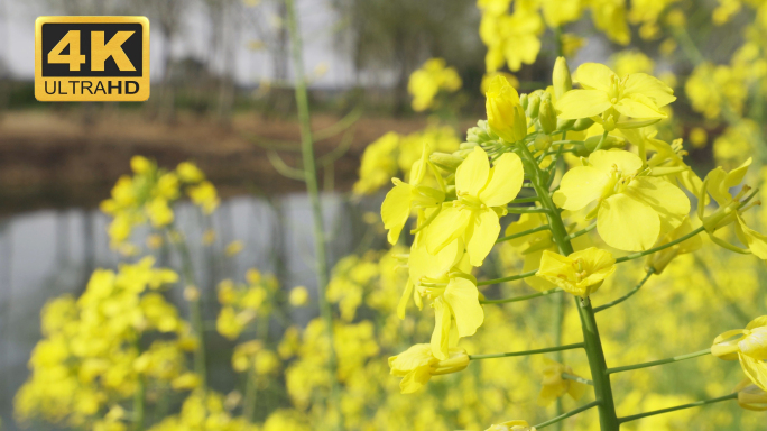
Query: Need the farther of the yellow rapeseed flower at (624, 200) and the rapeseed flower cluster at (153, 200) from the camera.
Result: The rapeseed flower cluster
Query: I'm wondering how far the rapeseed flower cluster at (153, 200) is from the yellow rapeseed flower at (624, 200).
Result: 26.4cm
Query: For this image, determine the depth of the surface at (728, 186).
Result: 8.5cm
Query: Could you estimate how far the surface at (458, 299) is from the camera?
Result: 8.0cm
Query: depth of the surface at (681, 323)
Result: 39.0cm
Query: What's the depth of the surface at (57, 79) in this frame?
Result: 21.6cm
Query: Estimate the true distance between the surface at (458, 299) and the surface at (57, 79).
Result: 20.2cm
